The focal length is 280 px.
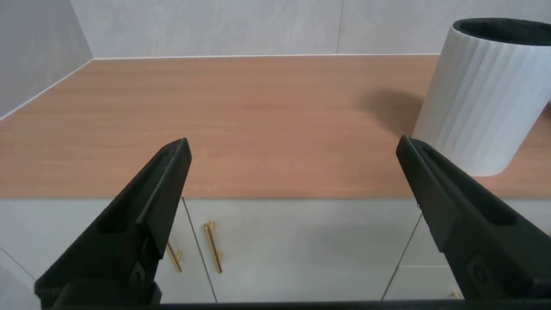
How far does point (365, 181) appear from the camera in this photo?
1.403ft

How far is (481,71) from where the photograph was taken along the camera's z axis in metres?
0.348

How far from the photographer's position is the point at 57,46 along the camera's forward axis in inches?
29.96

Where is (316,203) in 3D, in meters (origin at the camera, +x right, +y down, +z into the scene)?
(0.064, 0.069, 0.424)

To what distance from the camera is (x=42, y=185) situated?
43.7 centimetres

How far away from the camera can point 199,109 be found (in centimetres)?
61.7

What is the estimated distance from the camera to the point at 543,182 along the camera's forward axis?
0.420 meters

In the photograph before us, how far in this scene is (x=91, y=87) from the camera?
2.381ft

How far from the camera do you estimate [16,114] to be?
0.617 meters

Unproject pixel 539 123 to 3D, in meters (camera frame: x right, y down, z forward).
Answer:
(0.532, -0.070, 0.550)

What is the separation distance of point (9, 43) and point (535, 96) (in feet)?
3.288

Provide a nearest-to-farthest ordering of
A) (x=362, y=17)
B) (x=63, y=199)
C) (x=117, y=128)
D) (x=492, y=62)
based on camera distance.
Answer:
(x=492, y=62)
(x=63, y=199)
(x=117, y=128)
(x=362, y=17)

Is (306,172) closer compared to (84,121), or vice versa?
(306,172)

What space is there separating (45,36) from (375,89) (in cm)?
86.8

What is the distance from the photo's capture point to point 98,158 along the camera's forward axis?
0.486 metres

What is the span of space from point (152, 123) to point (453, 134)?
1.782ft

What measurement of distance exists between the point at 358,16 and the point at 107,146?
751 millimetres

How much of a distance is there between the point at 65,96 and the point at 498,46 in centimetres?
86.8

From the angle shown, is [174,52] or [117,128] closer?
[117,128]

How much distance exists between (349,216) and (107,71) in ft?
2.620

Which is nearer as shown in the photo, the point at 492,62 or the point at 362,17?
the point at 492,62

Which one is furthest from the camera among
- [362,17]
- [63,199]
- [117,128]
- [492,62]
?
[362,17]

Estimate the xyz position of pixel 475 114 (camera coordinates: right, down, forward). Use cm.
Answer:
(27.4, -6.0, 37.5)
